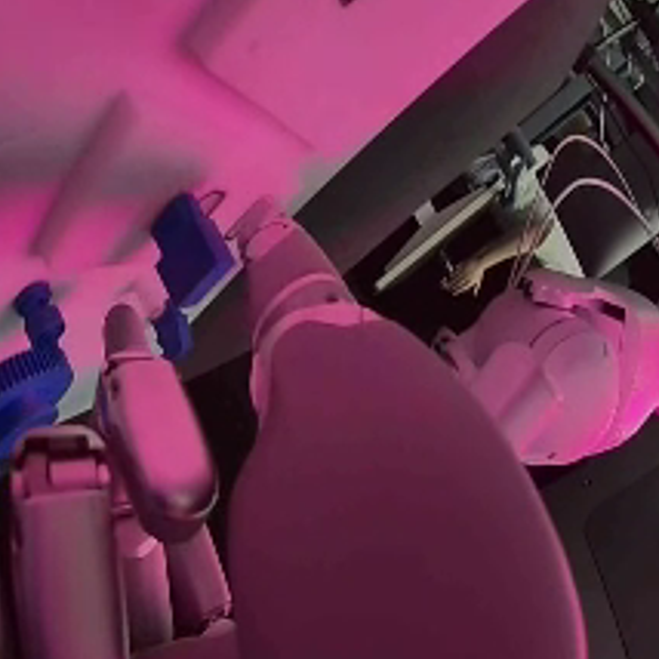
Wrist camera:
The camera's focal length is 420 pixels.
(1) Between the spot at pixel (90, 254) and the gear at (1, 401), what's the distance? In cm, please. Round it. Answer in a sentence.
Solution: The distance separating the spot at pixel (90, 254) and the gear at (1, 401) is roughly 7 cm.
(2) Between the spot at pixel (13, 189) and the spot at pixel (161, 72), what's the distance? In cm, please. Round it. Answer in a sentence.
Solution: The distance separating the spot at pixel (13, 189) and the spot at pixel (161, 72) is roughly 4 cm.
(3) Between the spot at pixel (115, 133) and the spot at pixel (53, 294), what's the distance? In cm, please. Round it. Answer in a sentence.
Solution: The distance separating the spot at pixel (115, 133) and the spot at pixel (53, 294) is roughly 7 cm.
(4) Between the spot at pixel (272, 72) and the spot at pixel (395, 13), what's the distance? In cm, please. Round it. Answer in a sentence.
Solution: The distance separating the spot at pixel (272, 72) and the spot at pixel (395, 13) is roughly 5 cm.
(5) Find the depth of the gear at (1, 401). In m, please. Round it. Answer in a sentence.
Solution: The camera sees the gear at (1, 401) at a depth of 0.13 m.
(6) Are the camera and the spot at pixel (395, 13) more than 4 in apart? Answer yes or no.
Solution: Yes
